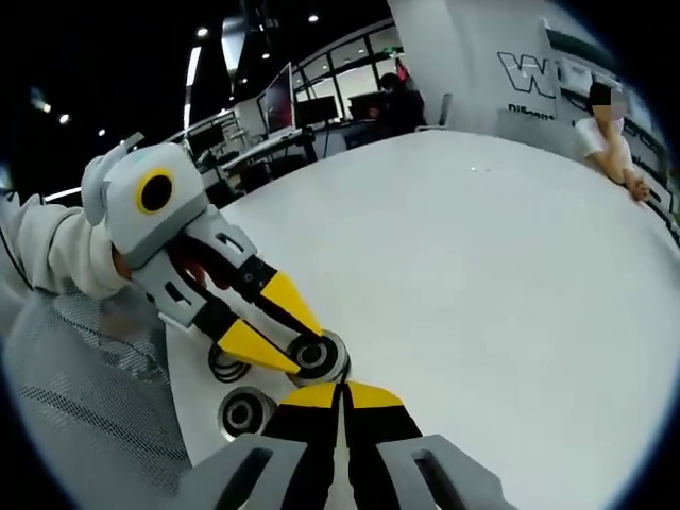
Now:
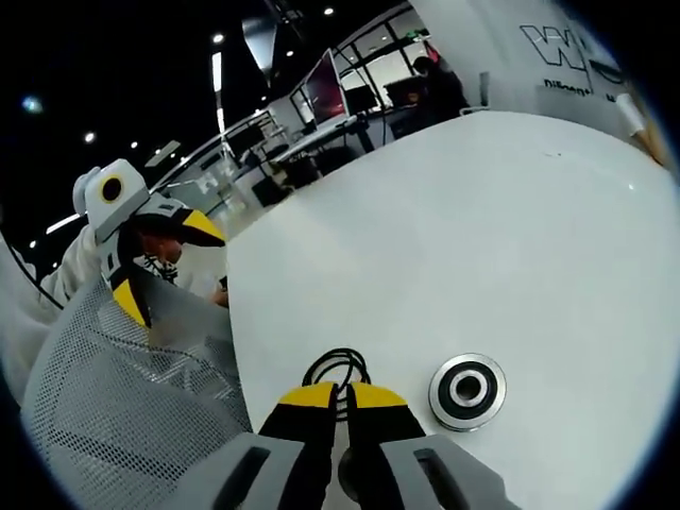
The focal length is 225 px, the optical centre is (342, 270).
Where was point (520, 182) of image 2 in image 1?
[431, 194]
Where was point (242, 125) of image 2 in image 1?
[206, 124]
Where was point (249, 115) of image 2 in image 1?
[214, 114]
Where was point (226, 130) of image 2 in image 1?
[190, 127]
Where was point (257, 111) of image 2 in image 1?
[223, 110]
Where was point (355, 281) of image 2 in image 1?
hidden
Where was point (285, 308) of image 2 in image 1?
hidden
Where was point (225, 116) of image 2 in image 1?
[192, 112]
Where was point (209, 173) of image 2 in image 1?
hidden
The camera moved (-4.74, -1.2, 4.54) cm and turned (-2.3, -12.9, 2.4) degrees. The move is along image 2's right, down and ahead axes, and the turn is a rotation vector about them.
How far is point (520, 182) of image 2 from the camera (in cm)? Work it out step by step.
In image 1: (431, 194)
Lens distortion: too large to triangulate
Depth ≈ 21.0 cm
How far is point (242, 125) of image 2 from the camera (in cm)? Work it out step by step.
In image 1: (206, 124)
Lens distortion: too large to triangulate
Depth ≈ 347.9 cm
